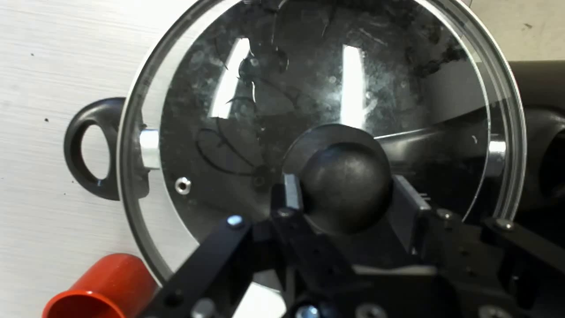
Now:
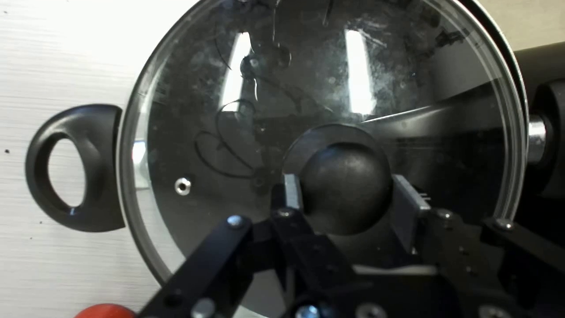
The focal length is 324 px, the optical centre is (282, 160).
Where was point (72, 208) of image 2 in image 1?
[99, 180]
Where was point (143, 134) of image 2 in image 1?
[156, 127]
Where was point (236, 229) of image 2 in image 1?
on the gripper
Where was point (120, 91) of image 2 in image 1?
hidden
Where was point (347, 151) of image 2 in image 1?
moved
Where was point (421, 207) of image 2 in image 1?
on the gripper
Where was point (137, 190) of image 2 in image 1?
[150, 171]
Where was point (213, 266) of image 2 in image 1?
on the gripper
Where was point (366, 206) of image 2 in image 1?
moved
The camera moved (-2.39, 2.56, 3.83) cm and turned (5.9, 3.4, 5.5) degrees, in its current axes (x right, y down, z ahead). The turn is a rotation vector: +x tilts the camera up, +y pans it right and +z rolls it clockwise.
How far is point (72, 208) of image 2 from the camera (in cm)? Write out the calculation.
Match in image 1: (99, 180)
Lens distortion: small
With the camera's turn undone = (99, 180) rotated by (-5.9, -3.4, -5.5) degrees = (74, 235)
Shift in y = 235 − 208 = 27 px
Pixels from centre = 235 − 160 = 75 px
Depth = (focal length × move down − pixels from centre × move ahead) ÷ shift = (324 × 2.56 − 75 × 3.83) ÷ 27 = (829.44 − 287.25) ÷ 27 = 542.19 ÷ 27 = 20.1 cm
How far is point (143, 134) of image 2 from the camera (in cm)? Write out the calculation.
Match in image 1: (156, 127)
Lens distortion: small
With the camera's turn undone = (156, 127) rotated by (-5.9, -3.4, -5.5) degrees = (133, 173)
Shift in y = 173 − 134 = 39 px
Pixels from centre = 173 − 160 = 13 px
Depth = (focal length × move down − pixels from centre × move ahead) ÷ shift = (324 × 2.56 − 13 × 3.83) ÷ 39 = (829.44 − 49.79) ÷ 39 = 779.65 ÷ 39 = 20.0 cm
